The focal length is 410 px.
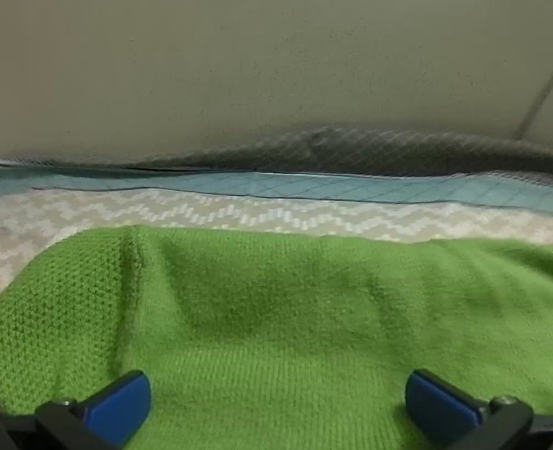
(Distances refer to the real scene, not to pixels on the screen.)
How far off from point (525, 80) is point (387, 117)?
0.203 m

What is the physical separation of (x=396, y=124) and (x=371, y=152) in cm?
5.4

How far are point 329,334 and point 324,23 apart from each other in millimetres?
372

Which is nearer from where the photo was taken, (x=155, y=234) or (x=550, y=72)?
(x=155, y=234)

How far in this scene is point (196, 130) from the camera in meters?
0.464

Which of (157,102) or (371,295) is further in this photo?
(157,102)

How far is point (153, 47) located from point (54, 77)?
0.430 ft

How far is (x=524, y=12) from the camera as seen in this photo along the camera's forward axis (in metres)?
0.398

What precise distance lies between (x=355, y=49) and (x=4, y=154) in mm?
464

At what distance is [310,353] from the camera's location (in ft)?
0.530

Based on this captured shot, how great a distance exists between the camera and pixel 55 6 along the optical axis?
38.5 centimetres

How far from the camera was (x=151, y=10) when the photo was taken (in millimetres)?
401

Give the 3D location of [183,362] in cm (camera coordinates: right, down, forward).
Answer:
(-3.8, 5.5, 15.5)

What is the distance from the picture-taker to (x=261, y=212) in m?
0.336

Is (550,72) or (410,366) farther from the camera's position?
(550,72)

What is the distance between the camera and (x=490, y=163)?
1.453 feet

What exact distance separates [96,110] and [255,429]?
435 millimetres

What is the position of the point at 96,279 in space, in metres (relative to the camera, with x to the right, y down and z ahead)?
(-0.081, 0.022, 0.169)

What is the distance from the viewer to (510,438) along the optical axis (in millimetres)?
69

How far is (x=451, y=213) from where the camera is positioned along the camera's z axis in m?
0.347

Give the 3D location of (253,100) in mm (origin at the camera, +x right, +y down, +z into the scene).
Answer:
(-27, -143, 453)
